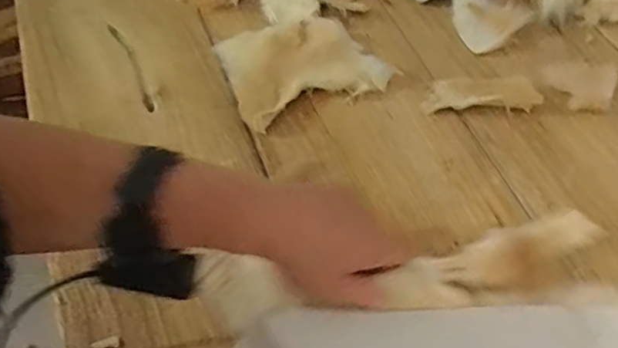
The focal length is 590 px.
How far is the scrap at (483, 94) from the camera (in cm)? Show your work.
Edge pixels: (425, 100), (544, 98)
Physical size ≈ 13.0 cm
Size in the image = √((544 - 425)² + (100 - 98)²) = 119 px
Distance = focal length × physical size / size in the image = 590 × 13.0 / 119 = 64.5 cm
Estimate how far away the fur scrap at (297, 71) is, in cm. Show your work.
Edge pixels: (240, 116), (388, 65)
Physical size ≈ 18.0 cm
Size in the image = √((388 - 240)² + (116 - 65)²) = 157 px
Distance = focal length × physical size / size in the image = 590 × 18.0 / 157 = 67.6 cm
